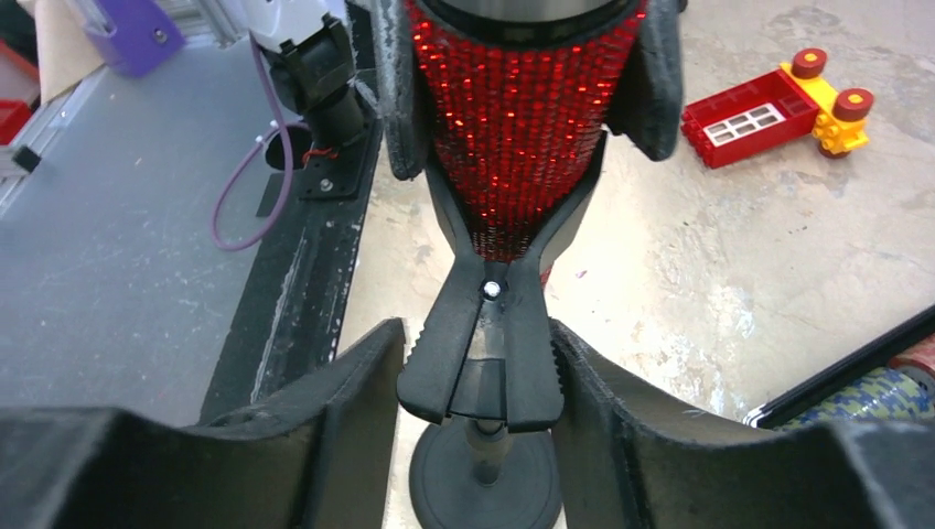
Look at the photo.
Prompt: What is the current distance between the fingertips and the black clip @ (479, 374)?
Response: 1.5 inches away.

